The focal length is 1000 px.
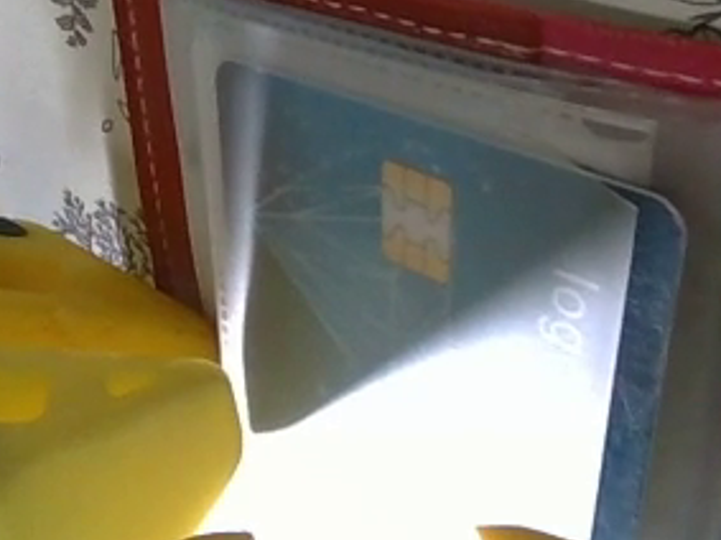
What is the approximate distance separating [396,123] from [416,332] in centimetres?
2.5

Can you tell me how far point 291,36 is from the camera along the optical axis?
0.107 metres

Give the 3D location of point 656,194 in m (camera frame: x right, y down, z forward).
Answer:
(0.026, -0.007, 0.088)

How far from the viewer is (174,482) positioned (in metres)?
0.119

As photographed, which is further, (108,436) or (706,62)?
(108,436)

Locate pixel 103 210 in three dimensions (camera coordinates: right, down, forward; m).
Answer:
(-0.039, -0.009, 0.150)

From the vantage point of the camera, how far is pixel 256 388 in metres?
0.137

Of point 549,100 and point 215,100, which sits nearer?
point 549,100

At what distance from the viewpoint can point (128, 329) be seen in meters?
0.133

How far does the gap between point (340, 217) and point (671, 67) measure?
0.139 ft

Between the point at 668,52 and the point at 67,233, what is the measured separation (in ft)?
0.346

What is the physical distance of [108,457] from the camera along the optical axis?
0.109m

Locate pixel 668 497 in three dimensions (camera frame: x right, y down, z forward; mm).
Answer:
(31, 23, 101)

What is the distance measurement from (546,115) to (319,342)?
4.6 cm

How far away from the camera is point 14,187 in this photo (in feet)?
0.537

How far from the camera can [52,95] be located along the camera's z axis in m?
0.146

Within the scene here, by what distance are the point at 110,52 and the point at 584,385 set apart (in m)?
0.077

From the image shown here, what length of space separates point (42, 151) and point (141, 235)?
2.3 cm

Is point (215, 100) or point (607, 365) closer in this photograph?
point (607, 365)

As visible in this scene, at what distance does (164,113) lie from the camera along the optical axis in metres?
0.128

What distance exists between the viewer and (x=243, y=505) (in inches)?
6.08
